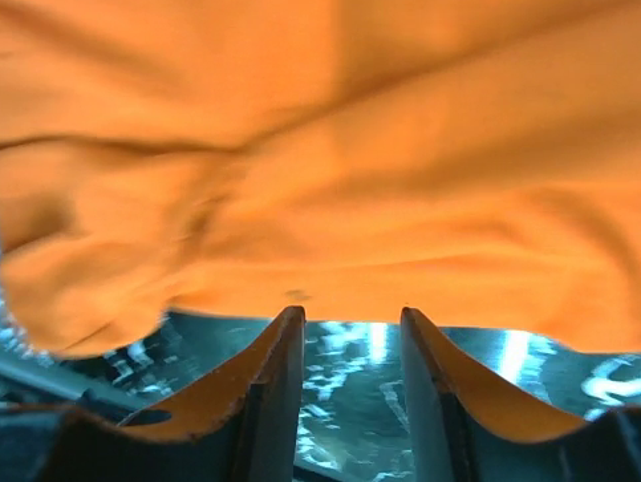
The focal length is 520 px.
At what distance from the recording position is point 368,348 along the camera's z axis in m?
0.267

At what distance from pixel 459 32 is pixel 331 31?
1.50 inches

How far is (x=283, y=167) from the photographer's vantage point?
0.188 m

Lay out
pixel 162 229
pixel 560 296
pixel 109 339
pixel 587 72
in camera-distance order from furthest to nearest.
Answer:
pixel 109 339 > pixel 162 229 > pixel 560 296 > pixel 587 72

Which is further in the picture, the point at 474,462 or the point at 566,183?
the point at 566,183

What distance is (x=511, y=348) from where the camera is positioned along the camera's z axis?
0.734 ft

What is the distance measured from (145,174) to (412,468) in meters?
0.247

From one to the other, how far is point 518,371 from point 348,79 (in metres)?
0.153

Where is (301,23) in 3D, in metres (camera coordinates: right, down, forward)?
(-0.005, -0.066, 0.158)

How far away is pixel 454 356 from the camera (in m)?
0.102

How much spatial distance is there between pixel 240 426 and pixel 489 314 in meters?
0.163

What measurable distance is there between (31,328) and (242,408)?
0.268 metres

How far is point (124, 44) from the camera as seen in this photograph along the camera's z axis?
0.618ft

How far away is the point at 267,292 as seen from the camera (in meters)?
0.246

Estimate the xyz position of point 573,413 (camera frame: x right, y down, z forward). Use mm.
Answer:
(119, 81, 234)

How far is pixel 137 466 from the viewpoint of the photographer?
46 millimetres

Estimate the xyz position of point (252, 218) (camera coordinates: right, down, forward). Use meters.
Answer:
(-0.026, -0.009, 0.206)

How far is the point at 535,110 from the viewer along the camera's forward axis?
14.7cm

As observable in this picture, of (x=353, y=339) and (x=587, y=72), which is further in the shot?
(x=353, y=339)

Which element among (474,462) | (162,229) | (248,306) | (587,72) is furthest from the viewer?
(248,306)

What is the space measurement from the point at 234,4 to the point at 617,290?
162 millimetres

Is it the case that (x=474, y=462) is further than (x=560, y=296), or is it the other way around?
(x=560, y=296)

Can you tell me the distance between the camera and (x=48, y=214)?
28.2cm
